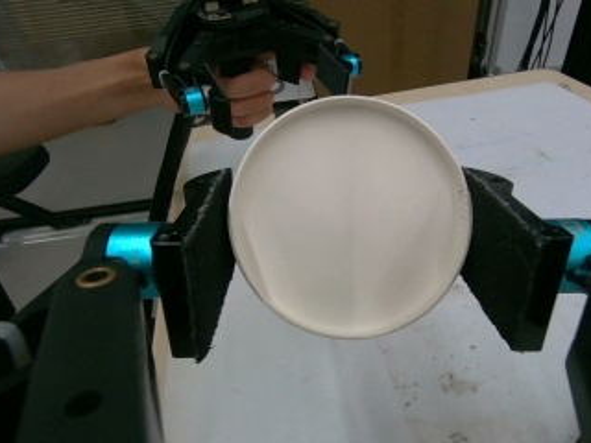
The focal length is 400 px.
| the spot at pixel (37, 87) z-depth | 36.8cm |
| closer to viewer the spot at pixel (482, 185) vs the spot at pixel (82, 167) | The spot at pixel (482, 185) |
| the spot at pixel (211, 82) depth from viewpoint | 22.5cm |
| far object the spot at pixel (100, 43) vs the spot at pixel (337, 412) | The spot at pixel (100, 43) |
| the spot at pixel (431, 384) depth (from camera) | 23.5cm |
